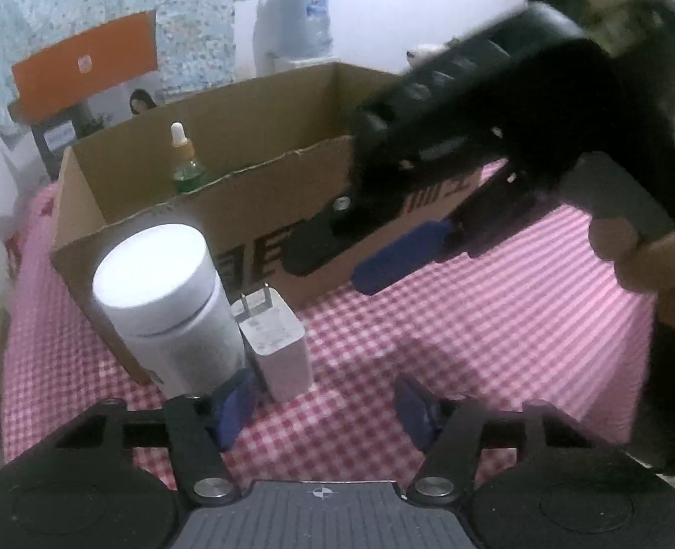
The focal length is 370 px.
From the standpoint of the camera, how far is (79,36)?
0.682 metres

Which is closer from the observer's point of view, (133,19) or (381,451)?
(381,451)

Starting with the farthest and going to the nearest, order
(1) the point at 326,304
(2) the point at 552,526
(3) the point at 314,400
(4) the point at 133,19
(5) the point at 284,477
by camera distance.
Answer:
1. (4) the point at 133,19
2. (1) the point at 326,304
3. (3) the point at 314,400
4. (5) the point at 284,477
5. (2) the point at 552,526

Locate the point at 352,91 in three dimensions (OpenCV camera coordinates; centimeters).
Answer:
(1.8, -20.3, 38.1)

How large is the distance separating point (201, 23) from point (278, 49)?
0.408 m

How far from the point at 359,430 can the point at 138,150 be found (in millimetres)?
306

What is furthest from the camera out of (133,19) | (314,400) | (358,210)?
(133,19)

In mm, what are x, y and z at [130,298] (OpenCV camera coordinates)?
(-71, 8, 116)

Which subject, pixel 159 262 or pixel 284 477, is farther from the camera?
pixel 284 477

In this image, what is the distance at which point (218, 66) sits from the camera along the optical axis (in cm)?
153.9

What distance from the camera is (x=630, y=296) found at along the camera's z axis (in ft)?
0.761

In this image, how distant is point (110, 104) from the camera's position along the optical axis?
0.874m

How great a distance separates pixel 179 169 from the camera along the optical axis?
29.8 centimetres

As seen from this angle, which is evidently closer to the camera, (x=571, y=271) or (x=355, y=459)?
(x=355, y=459)

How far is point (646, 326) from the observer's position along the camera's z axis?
0.212 meters

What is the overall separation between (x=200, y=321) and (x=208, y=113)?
277mm

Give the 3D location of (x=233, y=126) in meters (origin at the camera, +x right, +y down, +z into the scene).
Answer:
(-0.104, -0.151, 0.350)

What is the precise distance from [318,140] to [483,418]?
0.387 metres

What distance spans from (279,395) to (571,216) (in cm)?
31.8

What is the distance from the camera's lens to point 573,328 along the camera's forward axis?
0.218 m

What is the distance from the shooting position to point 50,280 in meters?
0.280

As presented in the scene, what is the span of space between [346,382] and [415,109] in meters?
0.155

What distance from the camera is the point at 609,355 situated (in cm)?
19.8
